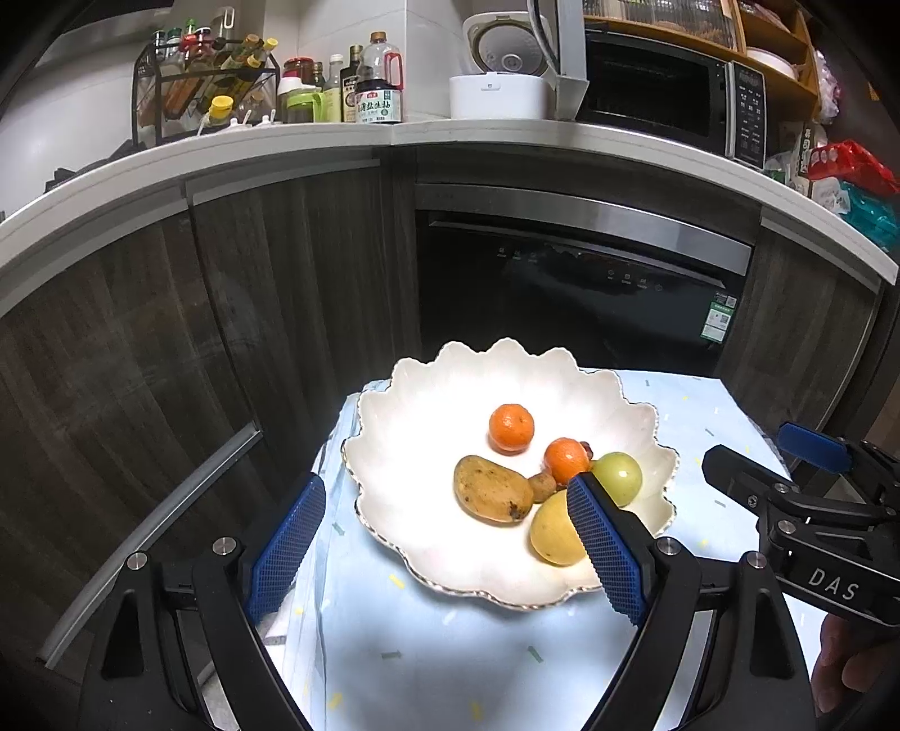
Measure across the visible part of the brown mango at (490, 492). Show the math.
True size ≈ 4.6 cm
Opposite edges: (480, 518), (502, 466)
Size in pixels = √((502 - 480)² + (518 - 466)²) = 56 px
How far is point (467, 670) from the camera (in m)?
0.178
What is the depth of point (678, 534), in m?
0.249
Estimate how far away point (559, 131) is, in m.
0.371
